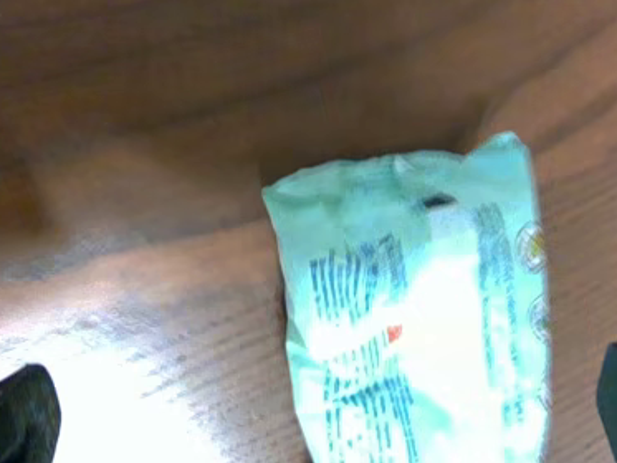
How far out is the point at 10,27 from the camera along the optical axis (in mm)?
115

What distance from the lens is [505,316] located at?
13.5 cm

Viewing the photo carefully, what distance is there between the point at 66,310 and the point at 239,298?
0.043 meters

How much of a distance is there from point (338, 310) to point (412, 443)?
0.139 ft

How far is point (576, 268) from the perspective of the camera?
19.3cm

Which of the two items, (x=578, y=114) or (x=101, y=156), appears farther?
(x=578, y=114)

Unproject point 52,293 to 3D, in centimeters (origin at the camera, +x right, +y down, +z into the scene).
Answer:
(-6.1, 1.5, 12.9)

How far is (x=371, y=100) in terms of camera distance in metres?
0.150

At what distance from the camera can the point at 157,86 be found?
12.9cm

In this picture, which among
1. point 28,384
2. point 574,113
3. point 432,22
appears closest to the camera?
point 28,384

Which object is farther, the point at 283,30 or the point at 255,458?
the point at 255,458

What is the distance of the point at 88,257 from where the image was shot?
0.428ft

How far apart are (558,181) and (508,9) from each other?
0.197 feet

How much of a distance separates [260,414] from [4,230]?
0.083 meters

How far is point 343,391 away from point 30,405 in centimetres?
7.0

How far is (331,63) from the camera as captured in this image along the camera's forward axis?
0.144m

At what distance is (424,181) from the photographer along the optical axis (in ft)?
0.434

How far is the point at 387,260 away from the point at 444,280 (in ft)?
0.050

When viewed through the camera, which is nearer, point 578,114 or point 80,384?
point 80,384

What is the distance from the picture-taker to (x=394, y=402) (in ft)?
0.444

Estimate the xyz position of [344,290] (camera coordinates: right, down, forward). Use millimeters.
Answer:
(8, 13, 124)

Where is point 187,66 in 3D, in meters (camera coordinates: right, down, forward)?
(-0.030, -0.040, 0.130)

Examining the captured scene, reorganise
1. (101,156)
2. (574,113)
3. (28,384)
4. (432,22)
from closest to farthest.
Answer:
(28,384) → (101,156) → (432,22) → (574,113)
